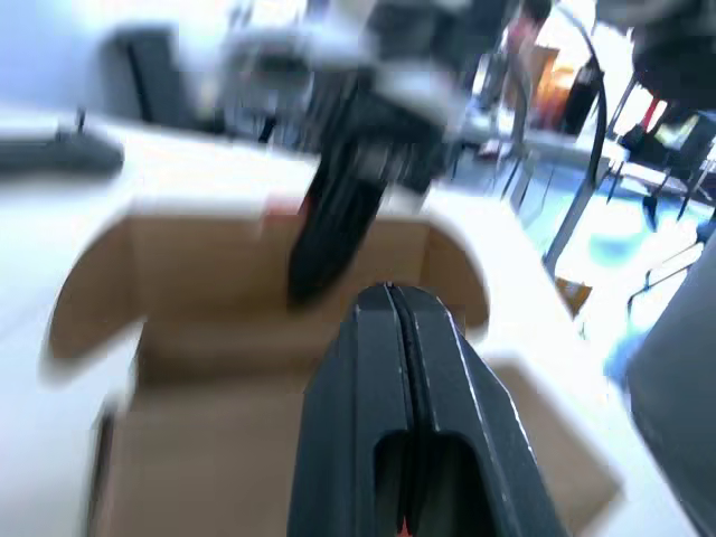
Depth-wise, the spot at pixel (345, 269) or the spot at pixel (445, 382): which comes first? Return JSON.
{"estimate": "spot at pixel (445, 382)"}
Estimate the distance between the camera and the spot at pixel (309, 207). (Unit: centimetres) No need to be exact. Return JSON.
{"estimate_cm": 22}
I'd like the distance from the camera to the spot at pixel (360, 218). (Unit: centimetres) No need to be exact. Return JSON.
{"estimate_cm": 21}
